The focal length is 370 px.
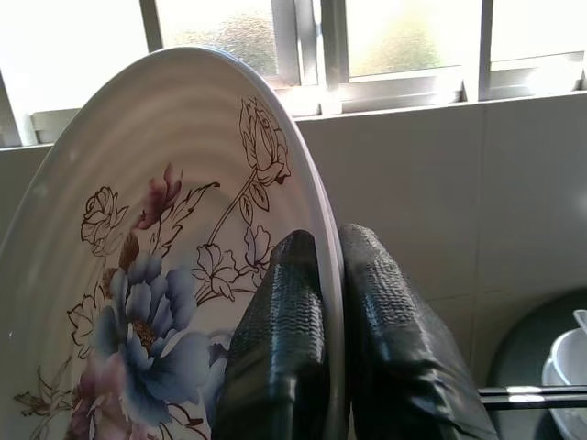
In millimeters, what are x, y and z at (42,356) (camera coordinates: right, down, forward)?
(-125, 72, 184)

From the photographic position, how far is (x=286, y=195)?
11.4 centimetres

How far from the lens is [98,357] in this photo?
0.165 metres

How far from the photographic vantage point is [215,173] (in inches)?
5.83

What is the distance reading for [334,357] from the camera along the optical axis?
0.065 metres

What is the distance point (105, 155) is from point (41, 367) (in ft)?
0.361

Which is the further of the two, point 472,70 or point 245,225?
point 472,70

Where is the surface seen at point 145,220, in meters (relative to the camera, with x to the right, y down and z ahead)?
(-0.068, 0.003, 0.170)

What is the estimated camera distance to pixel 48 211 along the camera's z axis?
191 mm

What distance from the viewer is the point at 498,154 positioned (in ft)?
1.261

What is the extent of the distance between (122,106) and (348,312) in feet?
0.487

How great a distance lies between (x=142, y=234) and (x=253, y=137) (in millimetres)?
78

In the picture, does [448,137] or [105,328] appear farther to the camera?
[448,137]

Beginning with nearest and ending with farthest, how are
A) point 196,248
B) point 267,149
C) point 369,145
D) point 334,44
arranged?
point 267,149 < point 196,248 < point 369,145 < point 334,44

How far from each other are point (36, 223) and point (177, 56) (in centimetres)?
12.2

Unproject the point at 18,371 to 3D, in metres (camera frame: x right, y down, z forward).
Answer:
(-0.135, 0.078, 0.181)

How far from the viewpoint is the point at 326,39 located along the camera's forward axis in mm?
443

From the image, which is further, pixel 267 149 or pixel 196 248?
pixel 196 248

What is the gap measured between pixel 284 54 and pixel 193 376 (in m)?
0.404

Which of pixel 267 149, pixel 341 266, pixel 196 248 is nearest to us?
pixel 341 266

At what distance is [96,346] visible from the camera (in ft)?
0.551

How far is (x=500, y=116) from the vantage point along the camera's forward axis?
373 millimetres

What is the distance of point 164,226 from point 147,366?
57 millimetres
